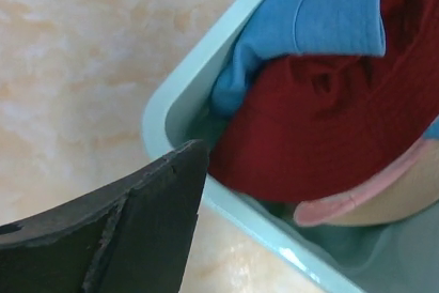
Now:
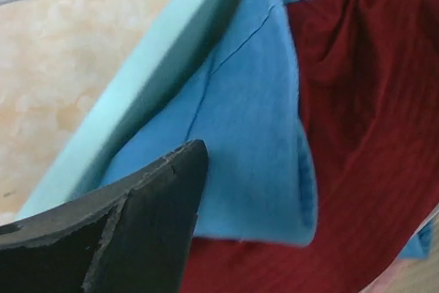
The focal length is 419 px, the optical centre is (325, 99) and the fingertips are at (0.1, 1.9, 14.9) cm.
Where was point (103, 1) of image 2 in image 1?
out of view
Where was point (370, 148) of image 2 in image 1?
[413, 54]
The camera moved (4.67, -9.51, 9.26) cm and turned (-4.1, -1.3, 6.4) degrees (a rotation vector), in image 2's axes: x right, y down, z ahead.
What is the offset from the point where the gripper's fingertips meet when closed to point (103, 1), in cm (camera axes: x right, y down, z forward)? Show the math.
In image 1: out of view, so can't triangulate
Depth ≈ 30.4 cm
Right of the camera ≈ -16.4 cm
Down from the camera ≈ -7.2 cm
Offset = (right, down, depth) - fingertips = (-16.4, -7.2, 30.4) - (0.1, 1.9, 14.9) = (-16.5, -9.1, 15.5) cm
If I closed now, would that point be between the fingertips? no
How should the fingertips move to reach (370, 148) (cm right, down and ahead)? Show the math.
In image 1: (413, 54)
Lens distortion: small
Corrected for the turn = (413, 54) rotated by (4.1, 1.3, -6.4) degrees = (417, 13)
Shift in y = 13 - 148 = -135 px
Pixels from centre = 13 - 99 = -86 px
Depth = (focal length × move down - pixels from centre × move ahead) / shift = (419 × (-9.51) - (-86) × 9.26) / (-135) = (-3984.69 - (-796.36)) / (-135) = -3188.33 / (-135) = 23.6 cm
Right of the camera = (x - centre x) × depth / focal length = (370 - 325) × 23.6 / 419 = 2.5 cm
Down from the camera = (y - centre y) × depth / focal length = (148 - 99) × 23.6 / 419 = 2.8 cm
Offset = (right, down, depth) - fingertips = (2.5, 2.8, 23.6) - (0.1, 1.9, 14.9) = (2.4, 0.9, 8.7) cm
If I closed now, would that point be between the fingertips? no
